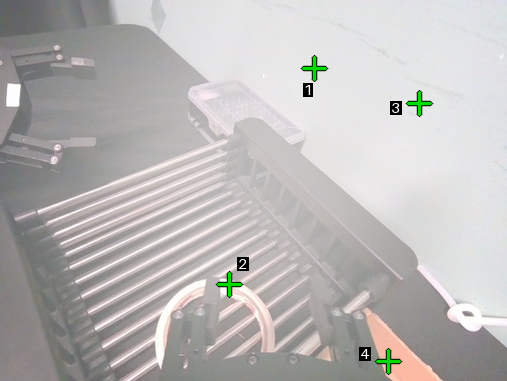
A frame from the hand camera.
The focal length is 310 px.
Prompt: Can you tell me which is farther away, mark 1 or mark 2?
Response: I think mark 1.

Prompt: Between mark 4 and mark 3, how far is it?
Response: Close to 21.8 centimetres.

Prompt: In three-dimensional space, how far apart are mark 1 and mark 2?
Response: Around 24.6 centimetres, point to point.

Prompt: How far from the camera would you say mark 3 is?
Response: Depth: 26.3 centimetres.

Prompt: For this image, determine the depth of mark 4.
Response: Approximately 26.0 centimetres.

